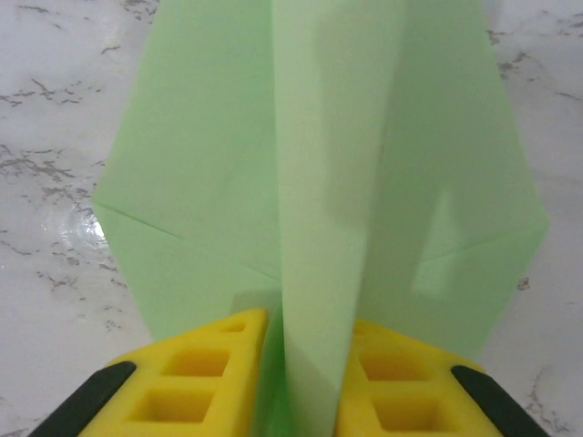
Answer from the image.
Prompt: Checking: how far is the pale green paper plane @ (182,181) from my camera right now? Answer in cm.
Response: 9.0 centimetres.

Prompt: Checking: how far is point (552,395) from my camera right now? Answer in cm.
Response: 9.4 centimetres.

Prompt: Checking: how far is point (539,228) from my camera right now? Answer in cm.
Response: 9.0 centimetres.

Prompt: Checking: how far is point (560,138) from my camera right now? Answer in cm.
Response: 8.9 centimetres.

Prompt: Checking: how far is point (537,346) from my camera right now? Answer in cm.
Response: 9.3 centimetres.

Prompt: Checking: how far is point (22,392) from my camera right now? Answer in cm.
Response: 9.6 centimetres.

